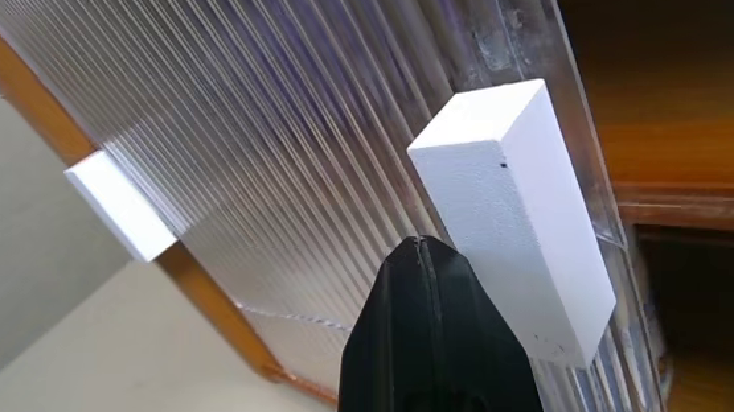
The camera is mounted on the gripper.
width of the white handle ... 1in
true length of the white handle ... 2in
